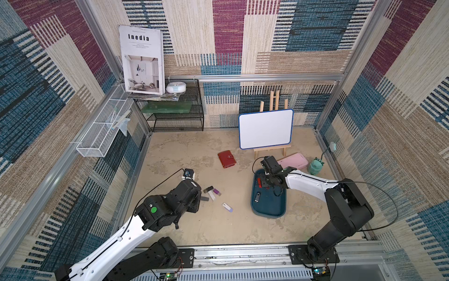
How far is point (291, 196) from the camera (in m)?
0.924
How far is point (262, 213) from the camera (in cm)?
80.1
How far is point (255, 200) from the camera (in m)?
0.901
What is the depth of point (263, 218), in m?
0.853
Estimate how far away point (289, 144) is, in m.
1.043
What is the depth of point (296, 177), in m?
0.621
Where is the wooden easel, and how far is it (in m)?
(255, 151), 1.037 m
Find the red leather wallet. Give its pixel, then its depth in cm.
(228, 160), 105.8 cm
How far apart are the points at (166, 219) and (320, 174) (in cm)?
87.6
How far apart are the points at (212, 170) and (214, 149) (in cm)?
15.0
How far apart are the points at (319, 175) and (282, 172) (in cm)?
43.7
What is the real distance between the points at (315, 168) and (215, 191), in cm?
55.6
